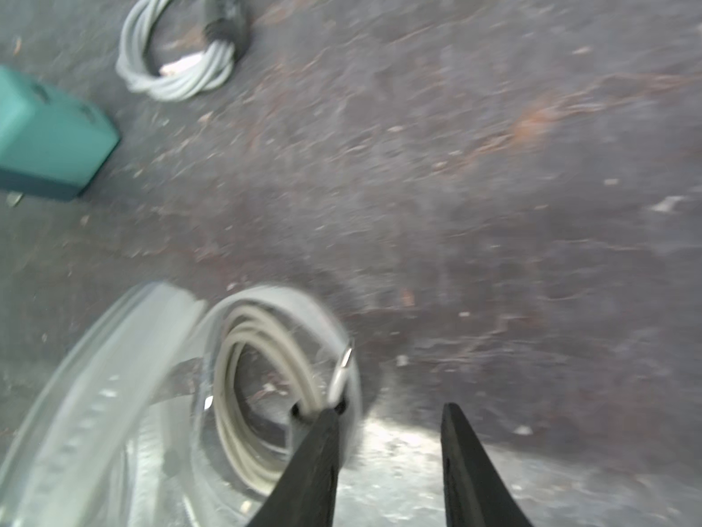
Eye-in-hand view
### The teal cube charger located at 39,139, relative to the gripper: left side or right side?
Pretty sure it's left.

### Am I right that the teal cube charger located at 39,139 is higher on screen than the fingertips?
Yes.

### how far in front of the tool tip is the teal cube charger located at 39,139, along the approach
Approximately 78 mm.

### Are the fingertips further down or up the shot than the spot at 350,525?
The fingertips are further up in the shot.

